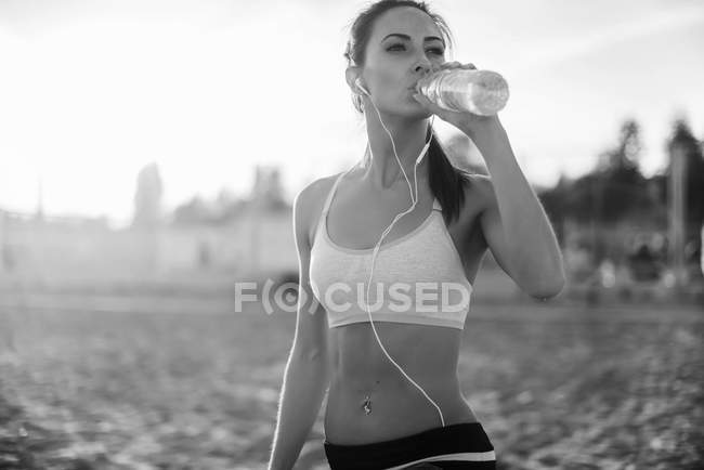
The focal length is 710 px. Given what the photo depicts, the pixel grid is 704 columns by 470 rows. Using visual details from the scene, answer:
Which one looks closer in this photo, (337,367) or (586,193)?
(337,367)

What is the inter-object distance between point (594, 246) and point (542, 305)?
608 centimetres

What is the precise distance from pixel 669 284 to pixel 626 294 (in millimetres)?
1516

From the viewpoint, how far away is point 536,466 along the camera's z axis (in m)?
3.98

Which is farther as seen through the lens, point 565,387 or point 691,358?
point 691,358

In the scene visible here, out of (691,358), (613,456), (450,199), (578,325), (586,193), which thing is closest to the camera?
(450,199)

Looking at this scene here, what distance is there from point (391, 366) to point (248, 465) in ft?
8.57

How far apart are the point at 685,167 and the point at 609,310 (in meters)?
6.27

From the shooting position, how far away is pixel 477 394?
627 cm

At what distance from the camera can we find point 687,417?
4887 millimetres

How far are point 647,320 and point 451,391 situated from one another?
12.0m

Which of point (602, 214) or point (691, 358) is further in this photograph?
point (602, 214)

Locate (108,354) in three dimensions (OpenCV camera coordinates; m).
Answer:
(-2.93, 1.44, 8.53)

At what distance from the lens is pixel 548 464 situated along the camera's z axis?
404cm

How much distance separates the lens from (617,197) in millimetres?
21828

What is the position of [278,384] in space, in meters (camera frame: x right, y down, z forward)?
(-0.71, 1.45, 6.86)

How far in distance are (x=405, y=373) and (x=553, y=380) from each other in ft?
18.6

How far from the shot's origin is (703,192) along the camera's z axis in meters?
18.6

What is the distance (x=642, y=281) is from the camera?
18469 mm

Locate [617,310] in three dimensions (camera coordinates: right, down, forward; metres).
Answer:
(5.55, 1.57, 14.79)

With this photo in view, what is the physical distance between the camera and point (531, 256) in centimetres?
145

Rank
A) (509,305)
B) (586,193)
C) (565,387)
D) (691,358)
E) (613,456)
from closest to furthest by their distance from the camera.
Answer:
(613,456), (565,387), (691,358), (509,305), (586,193)

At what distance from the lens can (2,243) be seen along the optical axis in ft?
55.8
